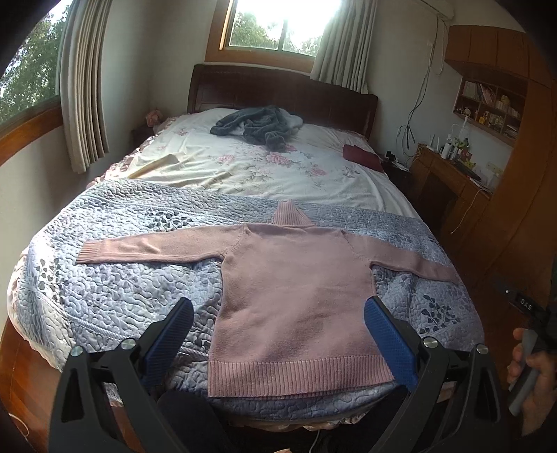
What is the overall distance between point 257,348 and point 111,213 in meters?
0.680

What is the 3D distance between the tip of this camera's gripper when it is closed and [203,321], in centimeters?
36.6

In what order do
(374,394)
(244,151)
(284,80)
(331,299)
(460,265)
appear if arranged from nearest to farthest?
(374,394) → (331,299) → (244,151) → (460,265) → (284,80)

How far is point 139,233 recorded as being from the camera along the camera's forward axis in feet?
1.899

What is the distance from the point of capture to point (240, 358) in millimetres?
385

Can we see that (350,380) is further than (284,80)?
No

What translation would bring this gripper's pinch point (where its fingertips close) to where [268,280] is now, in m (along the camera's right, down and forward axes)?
(-0.026, 0.080, 0.435)

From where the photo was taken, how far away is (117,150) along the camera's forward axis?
1.408 meters

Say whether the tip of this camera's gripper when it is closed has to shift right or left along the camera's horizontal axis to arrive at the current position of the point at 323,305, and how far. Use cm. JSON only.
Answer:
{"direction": "right", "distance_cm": 11.5}

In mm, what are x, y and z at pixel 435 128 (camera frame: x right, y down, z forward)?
(1865, -1295, 1784)

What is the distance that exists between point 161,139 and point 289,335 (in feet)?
4.567

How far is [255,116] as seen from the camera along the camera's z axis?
140.7 centimetres

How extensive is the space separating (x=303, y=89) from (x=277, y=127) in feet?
2.118

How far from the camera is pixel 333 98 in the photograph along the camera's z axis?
5.397 feet

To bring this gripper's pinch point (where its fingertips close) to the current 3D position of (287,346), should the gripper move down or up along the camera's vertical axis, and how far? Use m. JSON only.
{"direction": "down", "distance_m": 0.200}

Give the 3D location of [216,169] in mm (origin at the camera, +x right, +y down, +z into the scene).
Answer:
(-306, -330, 980)

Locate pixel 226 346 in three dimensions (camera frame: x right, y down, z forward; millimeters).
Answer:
(-110, 228, 399)

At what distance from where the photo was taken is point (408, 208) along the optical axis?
1046 mm

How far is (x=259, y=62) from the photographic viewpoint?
4.955 feet

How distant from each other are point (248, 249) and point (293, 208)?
11.67 inches

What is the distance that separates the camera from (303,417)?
335 mm

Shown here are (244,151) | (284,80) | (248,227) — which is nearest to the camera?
(248,227)

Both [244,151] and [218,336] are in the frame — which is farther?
[244,151]

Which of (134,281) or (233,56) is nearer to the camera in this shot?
(134,281)

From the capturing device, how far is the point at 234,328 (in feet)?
1.431

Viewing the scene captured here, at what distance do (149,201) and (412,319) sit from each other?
39.67 inches

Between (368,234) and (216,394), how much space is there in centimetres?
73.2
